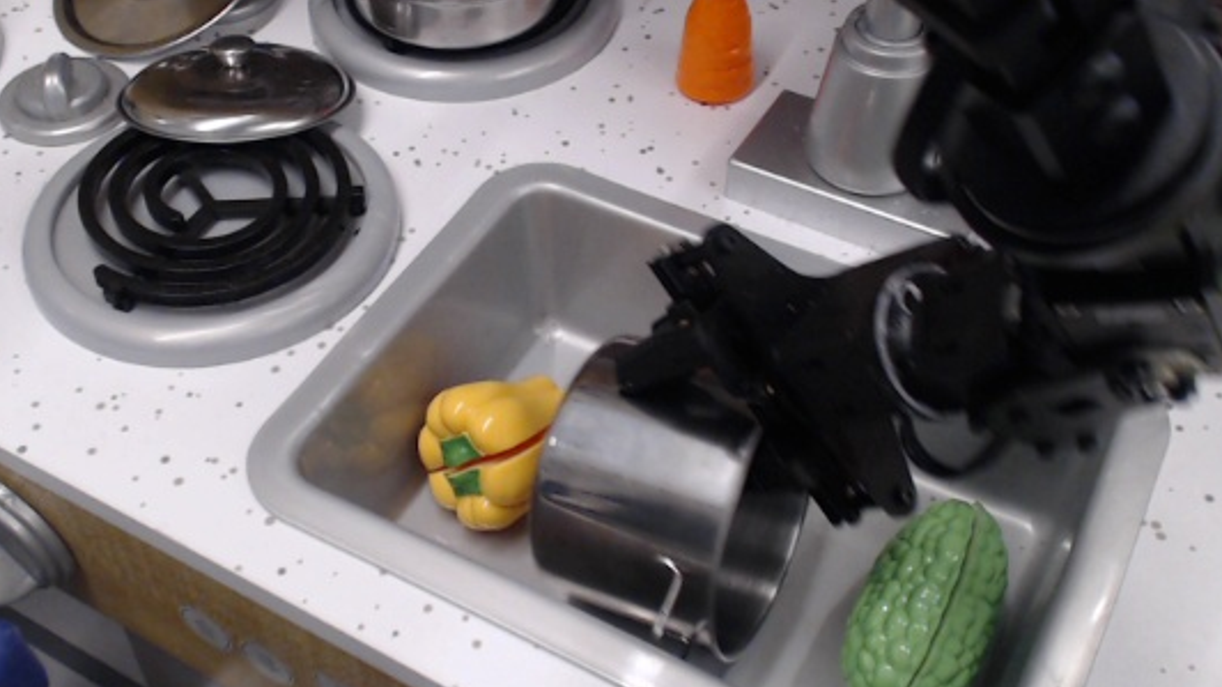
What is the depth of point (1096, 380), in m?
0.304
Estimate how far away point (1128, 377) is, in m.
0.300
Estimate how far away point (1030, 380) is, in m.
0.319
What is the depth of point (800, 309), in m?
0.398
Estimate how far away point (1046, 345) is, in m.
0.330
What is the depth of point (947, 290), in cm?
34.5
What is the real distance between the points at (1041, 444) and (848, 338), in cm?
5.5
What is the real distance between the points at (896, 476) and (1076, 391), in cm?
9.8
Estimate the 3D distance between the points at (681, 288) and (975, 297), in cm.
9.3
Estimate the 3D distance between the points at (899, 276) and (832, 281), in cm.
5.1
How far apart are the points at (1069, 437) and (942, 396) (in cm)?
3.2
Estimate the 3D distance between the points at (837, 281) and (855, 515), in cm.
7.1
